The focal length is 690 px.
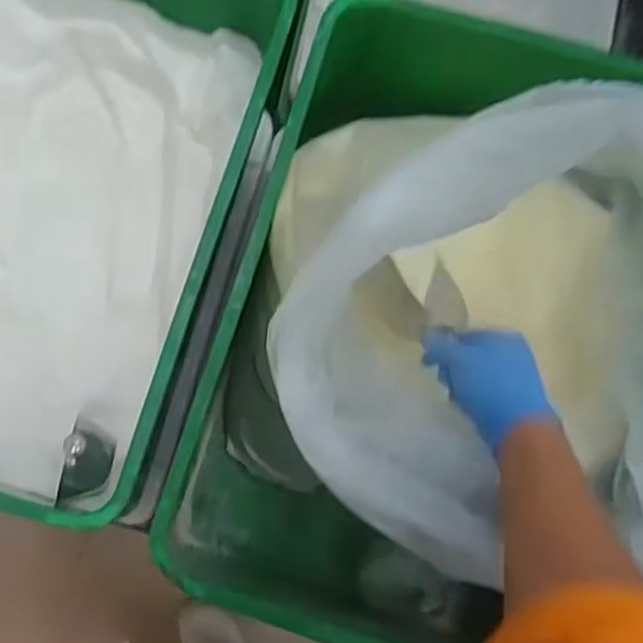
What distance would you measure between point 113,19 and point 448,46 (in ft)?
1.259

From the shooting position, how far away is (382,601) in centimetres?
80.9

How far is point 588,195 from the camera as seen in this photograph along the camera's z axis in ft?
2.945

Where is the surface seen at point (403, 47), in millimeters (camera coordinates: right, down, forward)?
(69, -283, 793)

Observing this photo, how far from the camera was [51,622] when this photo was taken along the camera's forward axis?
1139 millimetres

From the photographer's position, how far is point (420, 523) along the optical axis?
0.542 m

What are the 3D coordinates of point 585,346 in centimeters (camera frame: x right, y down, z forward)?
(23.1, 2.9, 73.0)

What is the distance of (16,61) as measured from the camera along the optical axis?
0.816 meters

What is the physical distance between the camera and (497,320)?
82.7 centimetres

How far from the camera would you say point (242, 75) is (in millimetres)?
839

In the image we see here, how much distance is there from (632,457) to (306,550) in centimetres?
38.2

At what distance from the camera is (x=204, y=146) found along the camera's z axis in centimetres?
84.4

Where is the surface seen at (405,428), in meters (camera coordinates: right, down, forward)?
(0.061, 0.093, 0.610)

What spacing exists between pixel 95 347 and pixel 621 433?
55.9 centimetres

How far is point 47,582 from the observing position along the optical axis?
3.787 ft
